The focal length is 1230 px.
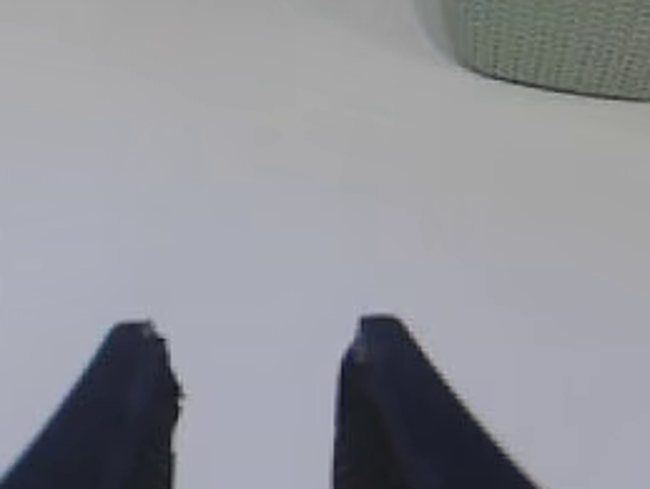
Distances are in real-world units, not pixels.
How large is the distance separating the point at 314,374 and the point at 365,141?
137 mm

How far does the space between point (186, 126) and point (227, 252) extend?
83 mm

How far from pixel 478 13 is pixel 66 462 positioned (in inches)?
20.30

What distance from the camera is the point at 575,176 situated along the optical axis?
1.862ft

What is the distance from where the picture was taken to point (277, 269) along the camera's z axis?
1.705 ft

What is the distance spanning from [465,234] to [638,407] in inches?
4.05

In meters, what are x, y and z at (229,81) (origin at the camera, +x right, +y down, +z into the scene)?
(-0.047, -0.080, 0.603)

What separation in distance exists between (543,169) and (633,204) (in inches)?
1.66

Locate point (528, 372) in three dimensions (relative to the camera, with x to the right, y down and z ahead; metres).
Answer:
(0.078, 0.048, 0.490)

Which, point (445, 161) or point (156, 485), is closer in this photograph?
point (156, 485)

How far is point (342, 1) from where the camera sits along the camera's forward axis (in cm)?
65.3

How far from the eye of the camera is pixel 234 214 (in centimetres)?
54.0

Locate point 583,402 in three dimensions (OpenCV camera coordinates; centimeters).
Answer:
(9.7, 5.8, 48.2)

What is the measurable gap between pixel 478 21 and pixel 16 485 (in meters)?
0.523

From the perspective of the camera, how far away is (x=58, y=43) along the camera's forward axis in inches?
24.32

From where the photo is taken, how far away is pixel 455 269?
524 mm

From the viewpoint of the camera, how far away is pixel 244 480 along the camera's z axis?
0.452 metres

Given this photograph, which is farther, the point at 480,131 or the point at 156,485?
the point at 480,131

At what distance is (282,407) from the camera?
0.473 meters

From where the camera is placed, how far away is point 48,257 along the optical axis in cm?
51.8

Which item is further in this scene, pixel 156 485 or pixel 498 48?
pixel 498 48
